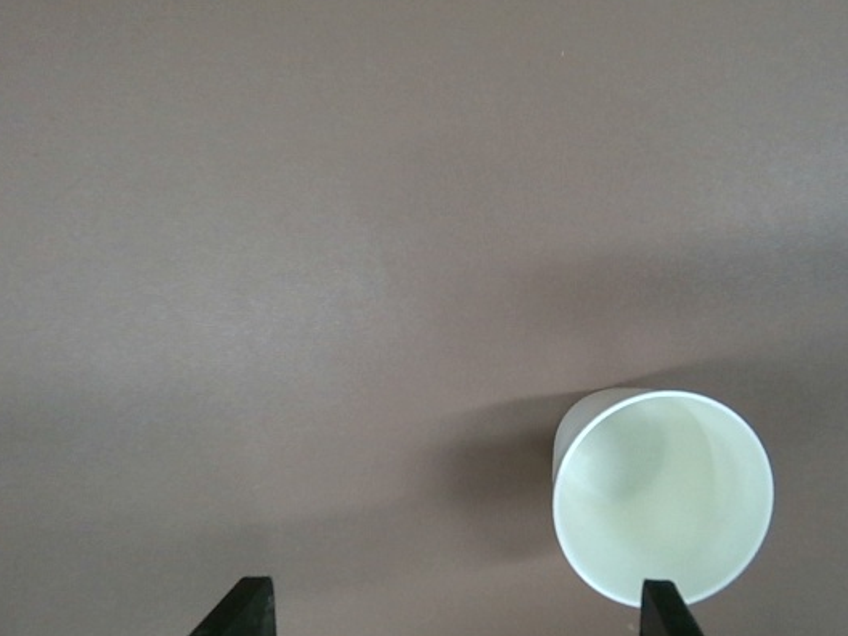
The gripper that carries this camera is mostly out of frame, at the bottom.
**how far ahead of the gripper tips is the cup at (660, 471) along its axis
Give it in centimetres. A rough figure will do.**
13 cm

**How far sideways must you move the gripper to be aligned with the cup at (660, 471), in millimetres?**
Right by 87 mm

